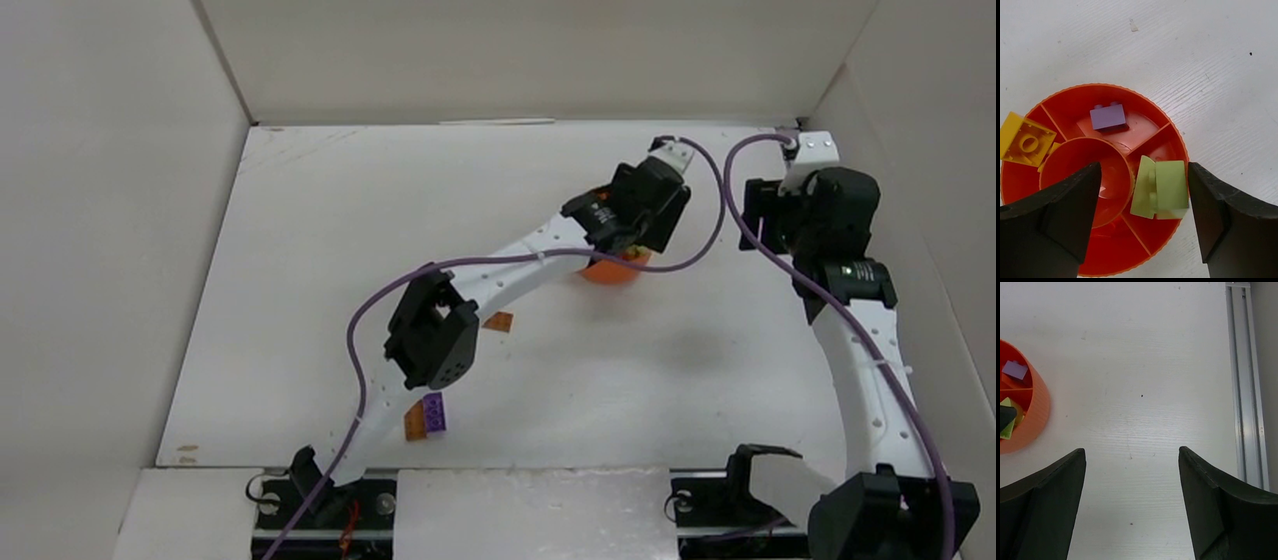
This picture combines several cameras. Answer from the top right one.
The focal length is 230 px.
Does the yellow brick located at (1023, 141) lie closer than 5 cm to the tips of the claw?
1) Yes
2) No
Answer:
2) No
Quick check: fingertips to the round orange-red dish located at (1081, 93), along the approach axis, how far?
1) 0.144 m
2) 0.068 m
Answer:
2) 0.068 m
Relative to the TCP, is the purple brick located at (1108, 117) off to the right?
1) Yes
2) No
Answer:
2) No
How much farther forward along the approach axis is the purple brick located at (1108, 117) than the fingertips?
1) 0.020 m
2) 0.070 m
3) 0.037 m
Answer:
2) 0.070 m
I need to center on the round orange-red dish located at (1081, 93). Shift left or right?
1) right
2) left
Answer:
2) left
